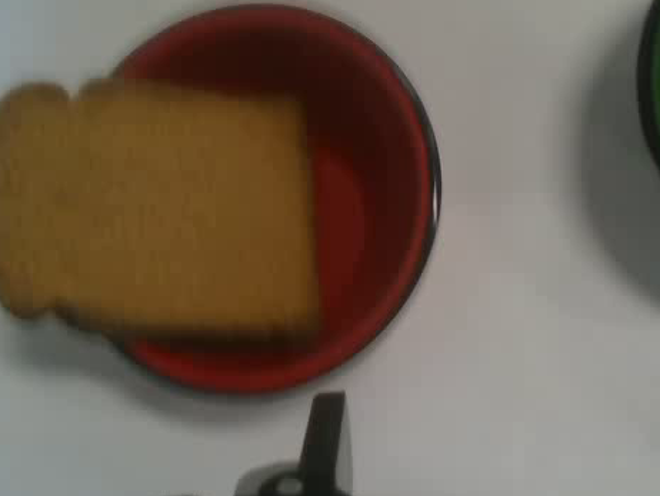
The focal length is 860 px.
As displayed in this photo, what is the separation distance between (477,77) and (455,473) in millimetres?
175

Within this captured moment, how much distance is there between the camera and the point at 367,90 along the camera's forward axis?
361mm

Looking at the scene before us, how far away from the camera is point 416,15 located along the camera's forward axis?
0.397 m

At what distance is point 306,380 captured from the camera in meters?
0.350

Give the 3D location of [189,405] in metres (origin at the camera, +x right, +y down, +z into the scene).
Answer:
(-0.063, 0.071, 0.392)

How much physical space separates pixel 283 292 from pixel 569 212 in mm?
129

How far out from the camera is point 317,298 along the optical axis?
0.371 metres

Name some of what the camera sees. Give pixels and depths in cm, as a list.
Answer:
- toast [147, 220]: 35.4 cm
- red bowl [376, 176]: 38.2 cm

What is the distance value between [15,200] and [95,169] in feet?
0.111

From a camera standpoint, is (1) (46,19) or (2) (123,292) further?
(1) (46,19)

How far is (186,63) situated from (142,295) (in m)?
0.099

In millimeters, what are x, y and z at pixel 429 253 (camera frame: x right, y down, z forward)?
(41, 2, 357)

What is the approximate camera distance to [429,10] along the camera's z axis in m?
0.397

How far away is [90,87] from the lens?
14.38 inches

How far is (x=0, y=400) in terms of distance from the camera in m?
0.408

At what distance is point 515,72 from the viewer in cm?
38.5
